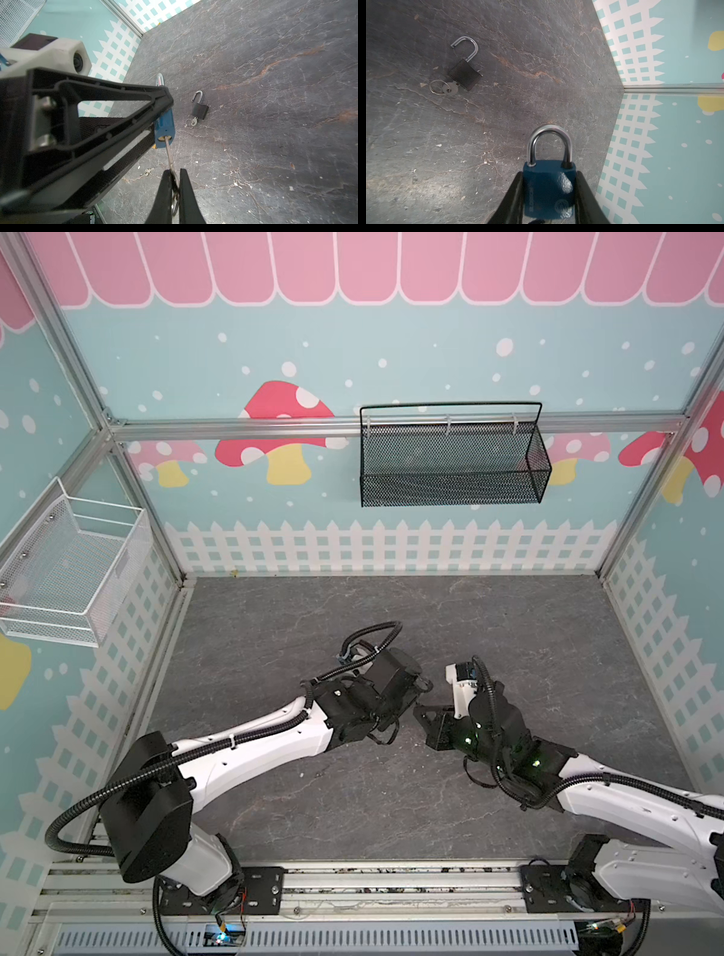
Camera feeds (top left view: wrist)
the surface at column 61, row 56 depth estimate: 11 centimeters
lens-to-surface at column 205, row 103 distance: 28 centimeters
the surface at column 263, row 41 z distance from camera: 25 centimeters
depth at the surface at column 211, row 90: 28 centimeters
the surface at column 181, row 196 camera depth: 7 centimeters
the surface at column 161, row 71 observed depth: 44 centimeters
depth at the surface at column 262, row 111: 20 centimeters
